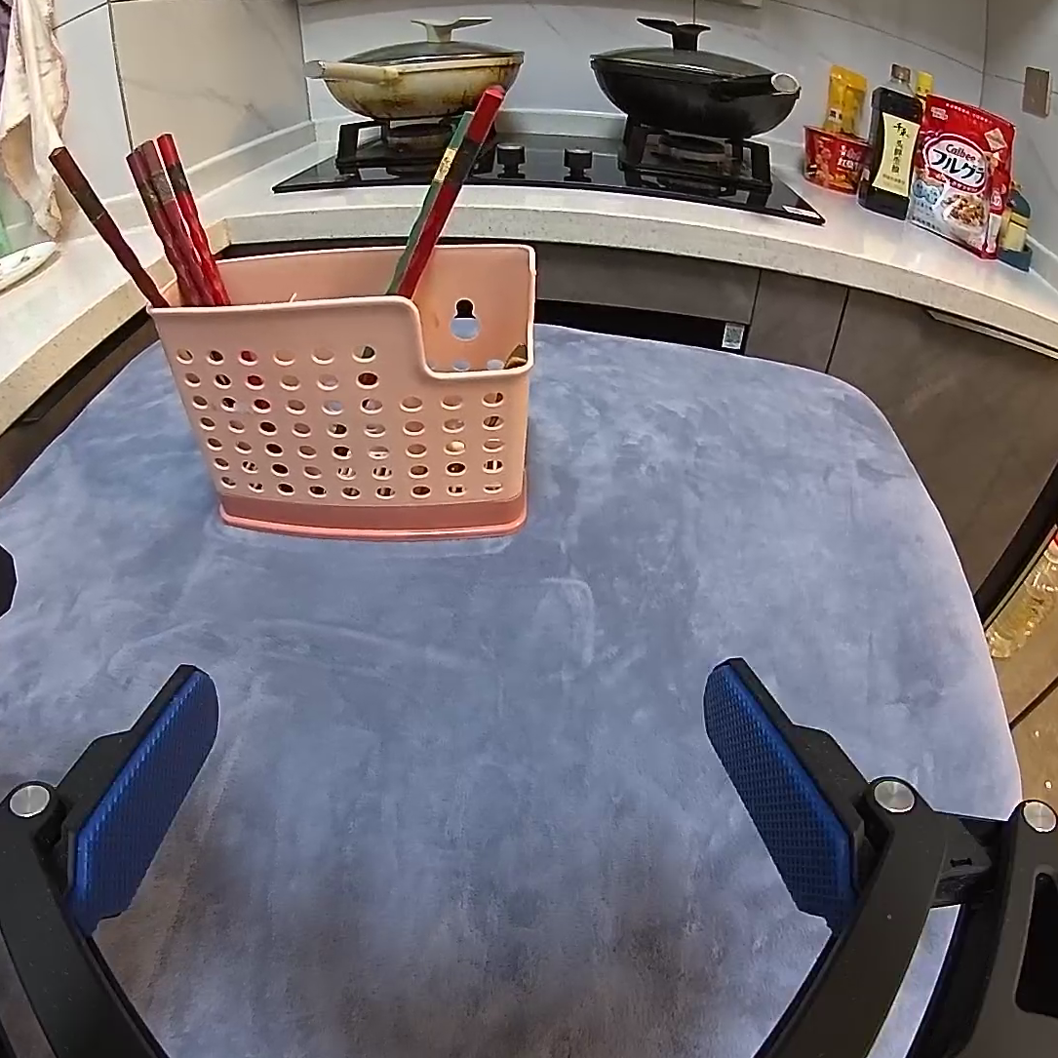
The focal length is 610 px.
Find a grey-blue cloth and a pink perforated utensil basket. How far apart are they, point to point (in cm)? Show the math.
Grey-blue cloth: at (460, 862), depth ≈ 21.0 cm
Pink perforated utensil basket: at (341, 409), depth ≈ 28.1 cm
Difference in the image plane ≈ 19.6 cm
Depth difference = 28.1 − 21.0 = 7.1 cm
Straight-line distance = √(difference in the image plane² + depth difference²) = √(19.6² + 7.1²) = 20.8 cm
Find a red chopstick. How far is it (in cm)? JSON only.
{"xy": [493, 97], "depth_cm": 17.4}
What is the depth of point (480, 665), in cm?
27.9
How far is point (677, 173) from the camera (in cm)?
74.1
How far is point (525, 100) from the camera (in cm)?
100.5
